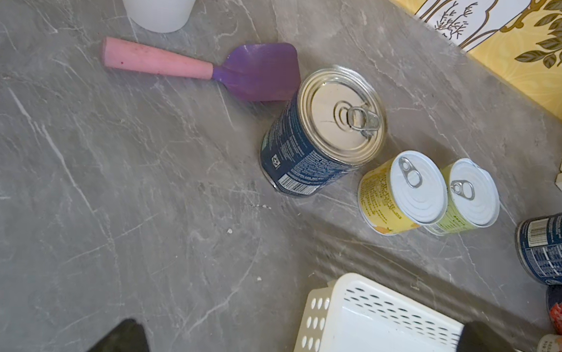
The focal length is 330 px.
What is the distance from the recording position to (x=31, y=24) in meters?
0.31

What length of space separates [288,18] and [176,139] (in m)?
0.22

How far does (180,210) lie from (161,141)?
0.216 feet

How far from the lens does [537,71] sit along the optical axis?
55.6 centimetres

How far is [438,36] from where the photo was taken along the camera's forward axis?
0.53m

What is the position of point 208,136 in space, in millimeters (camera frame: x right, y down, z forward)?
(-74, -39, 340)

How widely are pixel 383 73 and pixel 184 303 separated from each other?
0.37 metres

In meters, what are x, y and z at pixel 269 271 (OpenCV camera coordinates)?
(-0.010, 0.085, 0.325)

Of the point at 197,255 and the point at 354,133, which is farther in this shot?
the point at 197,255

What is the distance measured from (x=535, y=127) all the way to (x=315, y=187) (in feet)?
1.59

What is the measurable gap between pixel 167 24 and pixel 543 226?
0.52m

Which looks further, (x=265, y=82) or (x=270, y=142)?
(x=265, y=82)

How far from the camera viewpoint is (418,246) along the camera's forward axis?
0.40 metres

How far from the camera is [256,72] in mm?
368

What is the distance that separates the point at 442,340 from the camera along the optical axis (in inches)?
13.95

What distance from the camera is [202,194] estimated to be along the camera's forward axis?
0.32 m

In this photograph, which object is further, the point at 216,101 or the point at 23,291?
the point at 216,101

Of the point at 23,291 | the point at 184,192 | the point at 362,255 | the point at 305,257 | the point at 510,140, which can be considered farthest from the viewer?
the point at 510,140

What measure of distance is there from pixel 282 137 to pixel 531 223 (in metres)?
0.39

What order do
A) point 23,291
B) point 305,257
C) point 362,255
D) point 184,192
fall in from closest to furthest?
point 23,291, point 184,192, point 305,257, point 362,255

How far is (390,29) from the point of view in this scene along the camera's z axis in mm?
491

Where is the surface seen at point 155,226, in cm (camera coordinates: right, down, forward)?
(-11.0, 4.1, 30.1)

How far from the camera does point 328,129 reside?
0.26 metres
